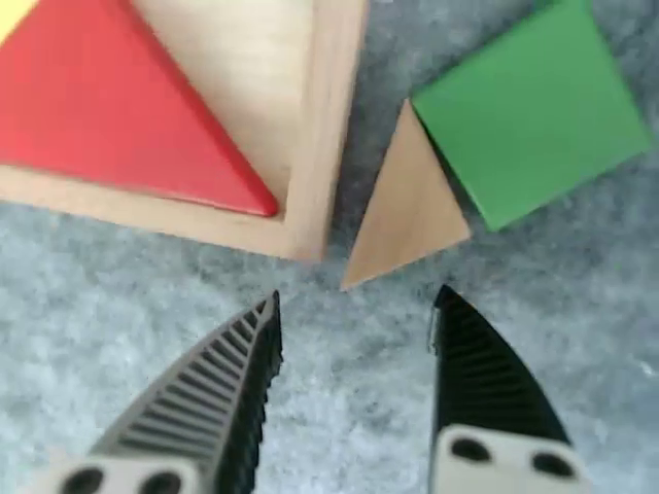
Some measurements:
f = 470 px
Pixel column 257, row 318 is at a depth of 11.4 centimetres.
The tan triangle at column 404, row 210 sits 11.4 centimetres from the camera.
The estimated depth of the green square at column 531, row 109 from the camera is 9.9 centimetres.
